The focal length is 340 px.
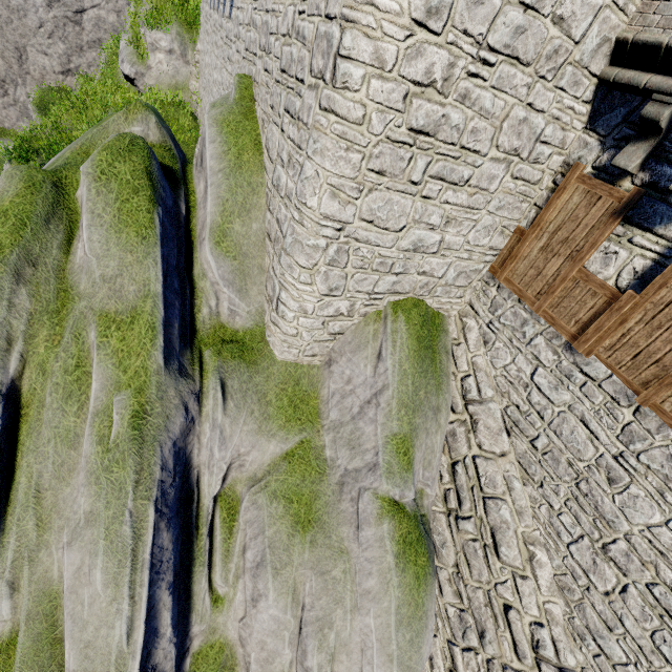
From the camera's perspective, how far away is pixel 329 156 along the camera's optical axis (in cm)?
449

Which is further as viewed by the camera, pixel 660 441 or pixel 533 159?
pixel 533 159

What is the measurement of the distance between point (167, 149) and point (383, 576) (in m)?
9.52

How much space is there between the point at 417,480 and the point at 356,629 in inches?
106

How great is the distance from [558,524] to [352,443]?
3.76m

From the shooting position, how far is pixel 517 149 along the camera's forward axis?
5152 mm

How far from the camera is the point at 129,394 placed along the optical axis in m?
5.00

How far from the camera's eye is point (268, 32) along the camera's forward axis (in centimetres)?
637

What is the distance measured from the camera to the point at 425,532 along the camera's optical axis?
21.4ft

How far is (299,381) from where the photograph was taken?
22.6ft

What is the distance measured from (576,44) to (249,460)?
27.1 ft

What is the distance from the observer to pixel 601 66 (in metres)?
4.69

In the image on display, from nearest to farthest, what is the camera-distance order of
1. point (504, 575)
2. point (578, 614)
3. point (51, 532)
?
point (51, 532) → point (578, 614) → point (504, 575)

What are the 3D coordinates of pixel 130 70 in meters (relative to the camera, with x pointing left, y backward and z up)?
(11.18, -18.30, 14.44)

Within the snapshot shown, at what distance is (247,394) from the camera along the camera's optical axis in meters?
6.48

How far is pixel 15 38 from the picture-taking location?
26.4m

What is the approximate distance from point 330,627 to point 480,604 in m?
3.12

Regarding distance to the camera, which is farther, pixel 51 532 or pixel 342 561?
pixel 342 561

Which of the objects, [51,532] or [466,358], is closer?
[51,532]

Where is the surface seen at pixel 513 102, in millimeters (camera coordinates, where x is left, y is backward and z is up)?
(-2442, -4609, 3205)

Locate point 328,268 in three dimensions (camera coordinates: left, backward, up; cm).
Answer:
(13, -549, 111)

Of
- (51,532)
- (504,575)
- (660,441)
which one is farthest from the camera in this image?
(504,575)

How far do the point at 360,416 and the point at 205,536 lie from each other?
367cm
